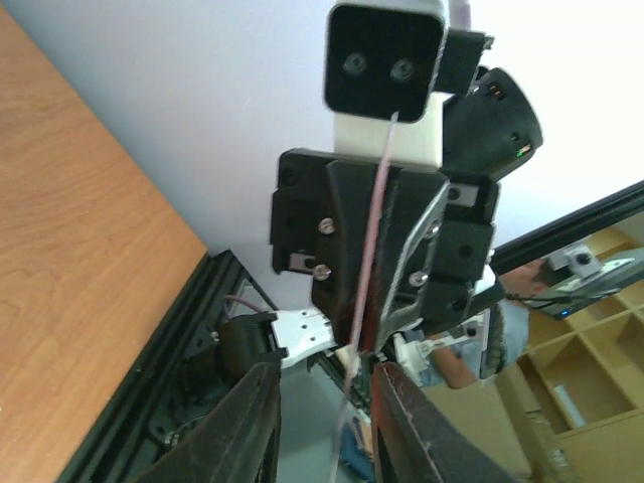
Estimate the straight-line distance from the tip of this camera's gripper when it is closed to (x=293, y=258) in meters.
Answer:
0.109

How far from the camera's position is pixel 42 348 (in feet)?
1.277

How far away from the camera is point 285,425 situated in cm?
68.3

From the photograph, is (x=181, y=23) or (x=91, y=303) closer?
(x=91, y=303)

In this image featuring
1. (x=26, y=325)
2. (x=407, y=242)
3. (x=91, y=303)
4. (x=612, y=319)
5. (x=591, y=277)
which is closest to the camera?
(x=407, y=242)

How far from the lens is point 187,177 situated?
74.1 cm

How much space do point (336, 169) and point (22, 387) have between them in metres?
0.379

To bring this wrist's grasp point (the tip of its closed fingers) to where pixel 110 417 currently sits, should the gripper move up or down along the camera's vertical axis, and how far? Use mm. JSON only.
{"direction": "down", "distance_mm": 151}

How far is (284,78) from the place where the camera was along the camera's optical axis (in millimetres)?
662

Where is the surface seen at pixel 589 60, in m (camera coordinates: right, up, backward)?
(0.435, 0.292, -0.626)

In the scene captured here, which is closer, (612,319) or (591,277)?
(591,277)

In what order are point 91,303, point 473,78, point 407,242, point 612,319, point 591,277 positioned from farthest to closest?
point 612,319
point 591,277
point 91,303
point 473,78
point 407,242

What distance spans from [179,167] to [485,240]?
66.0 centimetres

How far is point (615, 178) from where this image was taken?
705 mm

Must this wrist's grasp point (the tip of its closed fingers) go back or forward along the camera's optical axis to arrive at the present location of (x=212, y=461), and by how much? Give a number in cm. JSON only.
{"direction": "back", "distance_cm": 4.1}

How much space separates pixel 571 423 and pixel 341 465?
3.296m

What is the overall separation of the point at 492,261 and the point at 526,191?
14.4 centimetres

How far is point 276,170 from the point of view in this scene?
2.394 ft

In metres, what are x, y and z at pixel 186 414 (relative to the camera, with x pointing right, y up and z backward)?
(-0.167, -0.216, -0.493)

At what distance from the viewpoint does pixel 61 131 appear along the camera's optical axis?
555 millimetres

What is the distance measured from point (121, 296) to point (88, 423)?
16.3cm

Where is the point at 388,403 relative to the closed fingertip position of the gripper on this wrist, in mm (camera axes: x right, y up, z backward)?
(13, 2, 15)

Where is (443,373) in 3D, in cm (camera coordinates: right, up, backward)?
(47.7, -50.3, -150.4)

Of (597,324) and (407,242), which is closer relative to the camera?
(407,242)

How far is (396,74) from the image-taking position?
0.148 metres

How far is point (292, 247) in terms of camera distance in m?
0.199

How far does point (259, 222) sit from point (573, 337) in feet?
11.767
